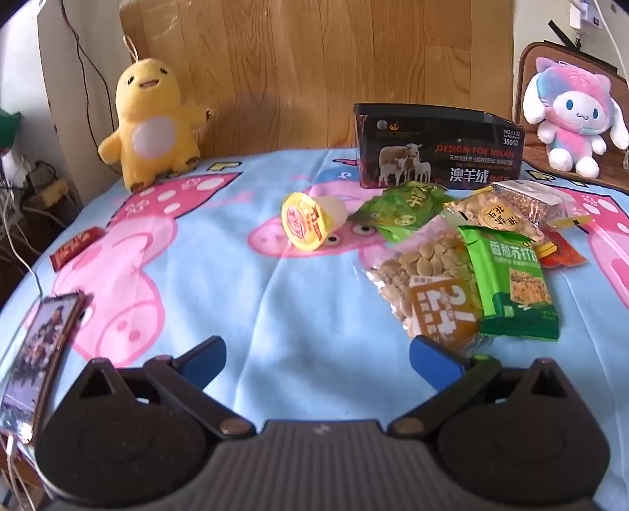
Q1. Which object has the greater depth, the surface at (381, 223) or the surface at (399, 268)?
[A] the surface at (399, 268)
[B] the surface at (381, 223)
A1. B

Q2. What's the depth of the surface at (383, 414) in this frame?
[A] 2.3 inches
[B] 5.1 inches
A2. B

Q3. which is deeper the surface at (133, 155) or the surface at (304, 401)
[A] the surface at (304, 401)
[B] the surface at (133, 155)
A3. B

Q4. Determine whether the surface at (133, 69) is positioned at a distance of less than 9 inches from the camera.
[A] Yes
[B] No
A4. B

Q5. Estimate, in the real 3D scene, the distance from the surface at (133, 155) to the surface at (383, 414).
[A] 18.4 inches
[B] 37.7 inches
[C] 77.3 inches
A5. A

Q6. Report the point-to-point distance between the surface at (133, 69) and the surface at (304, 401).
[A] 40.5 inches
[B] 9.3 inches
[C] 19.5 inches
A6. C

Q7. Is it more than 7.1 inches from the camera to the surface at (125, 150)?
[A] No
[B] Yes
A7. B

